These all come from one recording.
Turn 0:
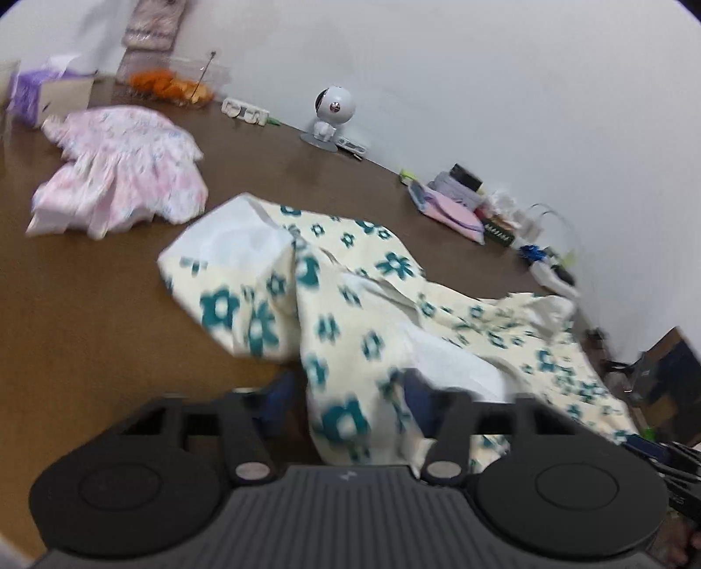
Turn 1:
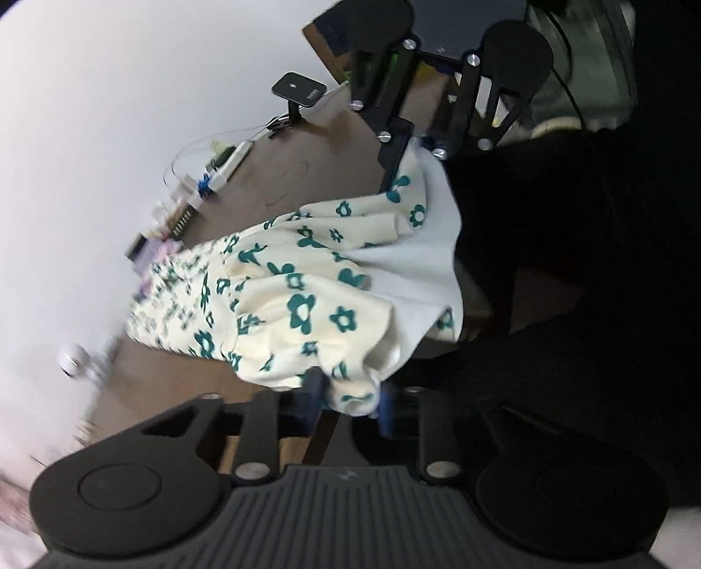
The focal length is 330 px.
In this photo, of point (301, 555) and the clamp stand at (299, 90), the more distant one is the clamp stand at (299, 90).
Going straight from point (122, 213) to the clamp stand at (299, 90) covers 0.59 m.
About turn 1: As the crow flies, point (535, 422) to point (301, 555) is 0.07 m.
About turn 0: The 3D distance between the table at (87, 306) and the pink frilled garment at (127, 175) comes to 0.13 m.
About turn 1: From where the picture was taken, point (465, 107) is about 0.14 m away.
